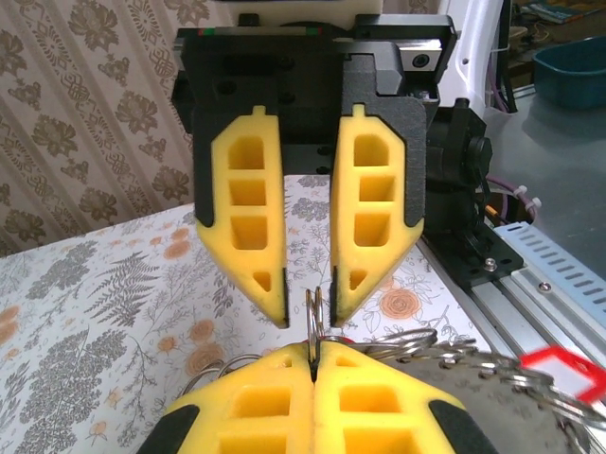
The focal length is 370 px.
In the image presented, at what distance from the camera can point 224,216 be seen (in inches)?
4.24

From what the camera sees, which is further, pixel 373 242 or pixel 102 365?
pixel 102 365

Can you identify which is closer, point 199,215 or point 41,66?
point 199,215

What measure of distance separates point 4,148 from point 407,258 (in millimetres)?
656

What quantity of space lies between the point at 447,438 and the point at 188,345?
1.222 feet

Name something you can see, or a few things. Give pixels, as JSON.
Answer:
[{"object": "ring", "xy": [317, 311]}, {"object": "blue bin", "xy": [573, 66]}]

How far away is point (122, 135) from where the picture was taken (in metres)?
0.619

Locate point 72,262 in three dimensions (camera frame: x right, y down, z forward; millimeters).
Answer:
(-367, 55, 573)

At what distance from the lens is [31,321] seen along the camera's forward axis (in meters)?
0.476

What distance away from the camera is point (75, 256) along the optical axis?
585 mm

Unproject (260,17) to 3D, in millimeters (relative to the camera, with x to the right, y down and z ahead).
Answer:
(-16, -76, 131)

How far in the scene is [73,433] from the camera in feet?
1.084

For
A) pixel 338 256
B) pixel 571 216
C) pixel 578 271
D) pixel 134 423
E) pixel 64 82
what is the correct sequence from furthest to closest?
pixel 64 82 → pixel 571 216 → pixel 578 271 → pixel 134 423 → pixel 338 256

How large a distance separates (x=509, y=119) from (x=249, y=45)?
0.654 metres

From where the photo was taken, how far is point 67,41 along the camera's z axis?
53.2cm

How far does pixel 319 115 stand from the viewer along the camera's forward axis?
14.1cm

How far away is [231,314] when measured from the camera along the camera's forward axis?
40.8cm
